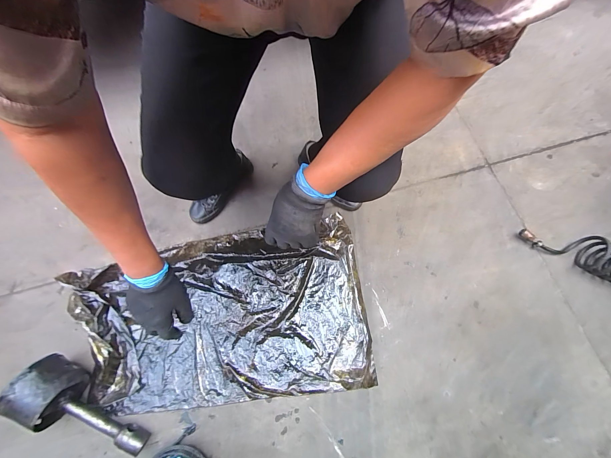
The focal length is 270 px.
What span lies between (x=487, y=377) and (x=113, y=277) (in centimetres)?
105.9

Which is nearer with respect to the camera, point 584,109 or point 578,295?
point 578,295

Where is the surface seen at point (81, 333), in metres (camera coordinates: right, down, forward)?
(-0.640, 0.300, 0.758)

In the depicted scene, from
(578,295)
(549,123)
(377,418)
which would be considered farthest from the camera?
(549,123)

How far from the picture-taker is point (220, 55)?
0.428 m

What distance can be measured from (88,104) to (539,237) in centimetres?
106.0

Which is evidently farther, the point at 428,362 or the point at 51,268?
the point at 51,268

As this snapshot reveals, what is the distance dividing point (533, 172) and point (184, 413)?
126.6cm

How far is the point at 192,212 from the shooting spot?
812mm

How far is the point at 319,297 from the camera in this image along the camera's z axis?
29.67 inches

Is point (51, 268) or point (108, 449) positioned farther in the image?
point (51, 268)

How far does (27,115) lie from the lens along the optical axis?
0.786ft

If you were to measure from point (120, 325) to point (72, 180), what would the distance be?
1.970ft

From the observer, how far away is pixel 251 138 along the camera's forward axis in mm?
908

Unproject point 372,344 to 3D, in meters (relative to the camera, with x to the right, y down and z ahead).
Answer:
(0.179, 0.309, 0.708)

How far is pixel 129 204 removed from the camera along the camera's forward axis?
0.357 m

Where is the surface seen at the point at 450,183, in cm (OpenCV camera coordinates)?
(47.6, -14.9, 87.1)

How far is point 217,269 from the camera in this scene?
781mm

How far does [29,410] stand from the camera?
56.4 cm

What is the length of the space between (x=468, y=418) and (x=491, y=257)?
43.1cm

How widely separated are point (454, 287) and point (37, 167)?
0.876 metres

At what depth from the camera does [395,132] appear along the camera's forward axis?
31.3cm

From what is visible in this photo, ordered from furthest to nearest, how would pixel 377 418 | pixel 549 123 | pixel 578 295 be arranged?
pixel 549 123 > pixel 578 295 > pixel 377 418
